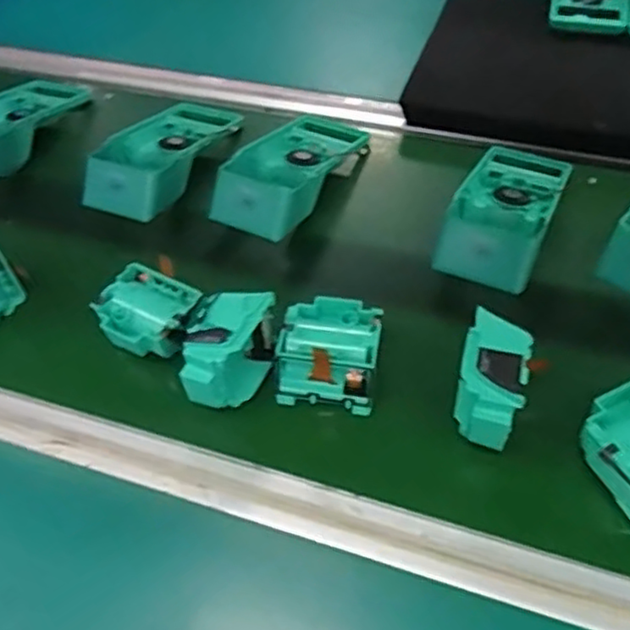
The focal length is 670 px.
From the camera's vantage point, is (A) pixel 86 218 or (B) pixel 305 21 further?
(B) pixel 305 21

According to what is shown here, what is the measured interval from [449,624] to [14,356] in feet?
1.458

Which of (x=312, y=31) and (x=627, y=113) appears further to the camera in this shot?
(x=312, y=31)

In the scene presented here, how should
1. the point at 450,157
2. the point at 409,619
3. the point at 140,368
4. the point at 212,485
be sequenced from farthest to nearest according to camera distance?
the point at 450,157, the point at 140,368, the point at 212,485, the point at 409,619

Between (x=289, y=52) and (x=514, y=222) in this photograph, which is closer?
(x=514, y=222)

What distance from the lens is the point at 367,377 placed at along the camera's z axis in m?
0.493

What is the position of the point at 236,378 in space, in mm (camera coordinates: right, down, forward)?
(-60, 49, 518)

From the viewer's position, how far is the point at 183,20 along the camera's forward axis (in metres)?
1.137

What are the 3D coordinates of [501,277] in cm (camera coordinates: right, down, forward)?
(15.1, -3.0, 54.4)

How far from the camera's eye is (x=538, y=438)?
49.3 cm

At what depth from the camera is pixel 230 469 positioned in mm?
477

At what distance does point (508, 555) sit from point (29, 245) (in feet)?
1.657

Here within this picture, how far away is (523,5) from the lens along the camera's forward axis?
31.48 inches

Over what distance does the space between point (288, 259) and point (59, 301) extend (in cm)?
22.2

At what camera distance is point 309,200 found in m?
0.612

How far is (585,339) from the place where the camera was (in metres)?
0.547

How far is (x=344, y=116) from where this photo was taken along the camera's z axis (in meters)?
0.755

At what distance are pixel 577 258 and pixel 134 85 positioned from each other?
54.4 centimetres

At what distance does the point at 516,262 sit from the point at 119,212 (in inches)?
14.35

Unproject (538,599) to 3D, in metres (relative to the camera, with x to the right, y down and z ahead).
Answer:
(0.138, 0.175, 0.414)

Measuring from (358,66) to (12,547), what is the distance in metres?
0.982

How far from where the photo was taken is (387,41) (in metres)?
1.154

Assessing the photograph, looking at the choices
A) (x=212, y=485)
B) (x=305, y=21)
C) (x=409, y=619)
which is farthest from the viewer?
(x=305, y=21)
